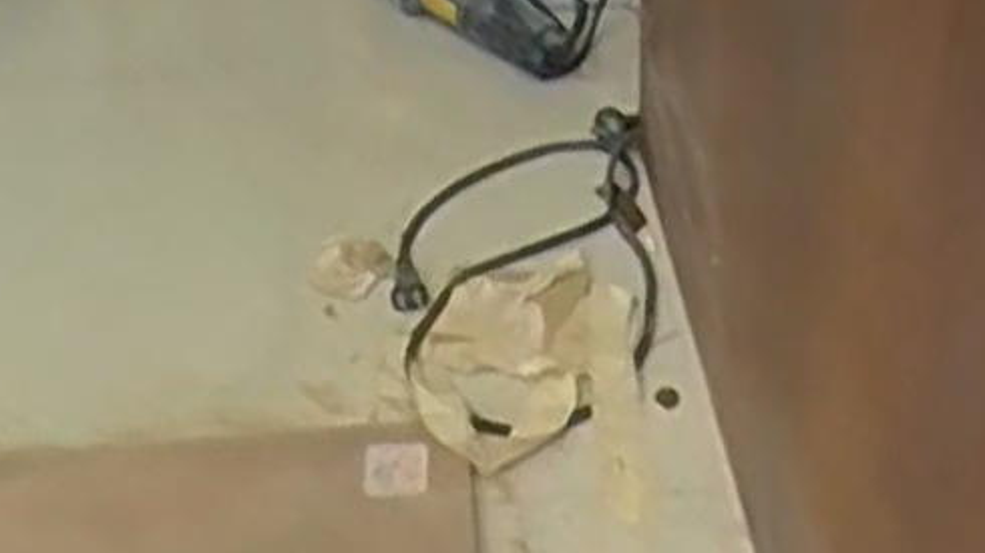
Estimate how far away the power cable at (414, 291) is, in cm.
116.1
